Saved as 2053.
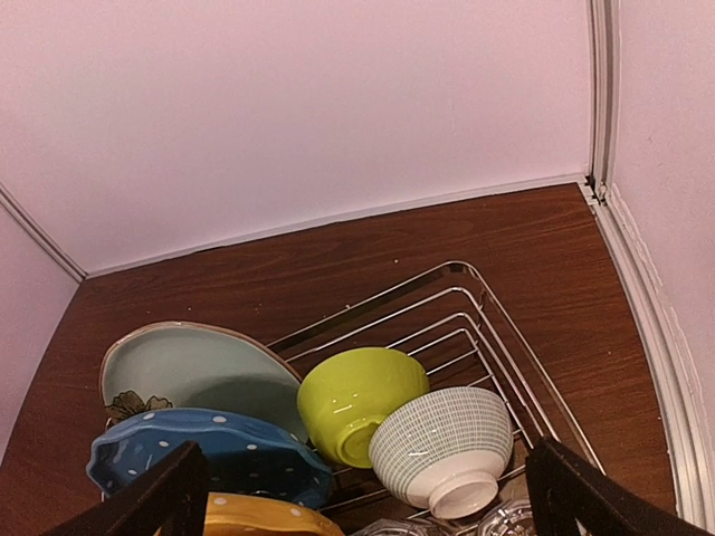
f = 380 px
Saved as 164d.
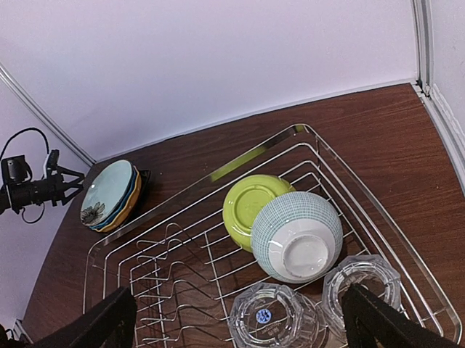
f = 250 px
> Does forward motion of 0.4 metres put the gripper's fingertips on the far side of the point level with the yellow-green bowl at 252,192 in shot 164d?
Yes.
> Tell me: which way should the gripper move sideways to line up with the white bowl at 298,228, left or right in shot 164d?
Right.
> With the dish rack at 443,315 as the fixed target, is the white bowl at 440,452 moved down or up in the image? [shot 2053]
Up.
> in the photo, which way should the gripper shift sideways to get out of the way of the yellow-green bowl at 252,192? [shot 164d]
Left.
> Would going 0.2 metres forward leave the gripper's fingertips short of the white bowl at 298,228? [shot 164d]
No.
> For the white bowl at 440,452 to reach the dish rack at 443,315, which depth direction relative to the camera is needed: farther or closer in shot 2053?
Farther.
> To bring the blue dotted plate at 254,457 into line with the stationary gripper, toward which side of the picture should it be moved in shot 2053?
Right.
